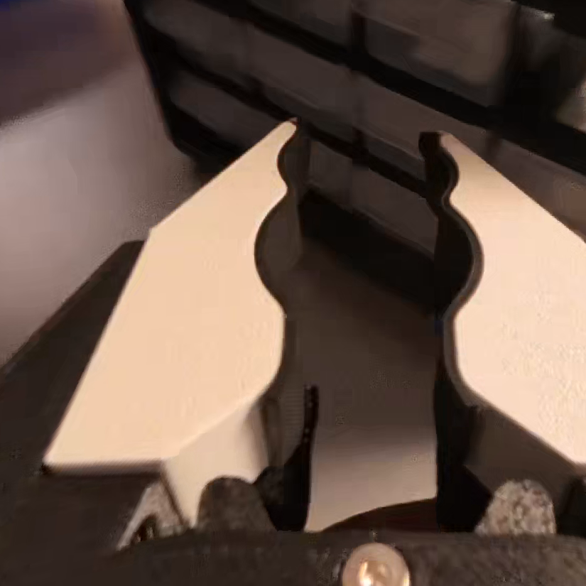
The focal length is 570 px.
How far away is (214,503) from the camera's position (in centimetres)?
6.6

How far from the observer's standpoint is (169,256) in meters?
0.10

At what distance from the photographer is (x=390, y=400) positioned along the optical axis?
0.25m

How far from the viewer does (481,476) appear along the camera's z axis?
0.08 m

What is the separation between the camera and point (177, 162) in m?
0.34
